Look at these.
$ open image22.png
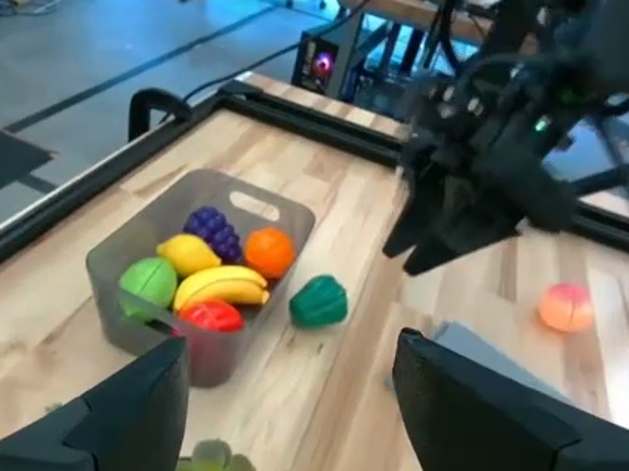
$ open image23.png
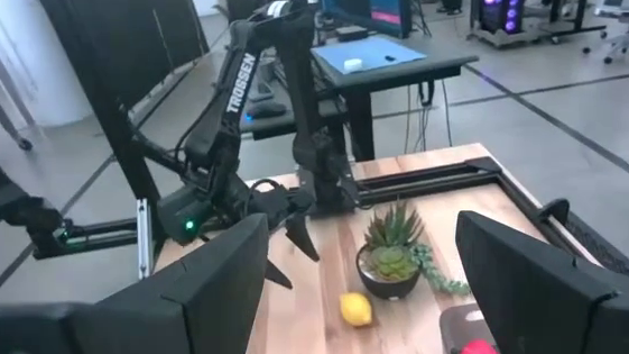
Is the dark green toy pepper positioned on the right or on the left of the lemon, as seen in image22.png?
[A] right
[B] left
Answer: A
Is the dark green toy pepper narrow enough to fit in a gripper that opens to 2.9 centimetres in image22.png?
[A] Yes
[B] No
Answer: B
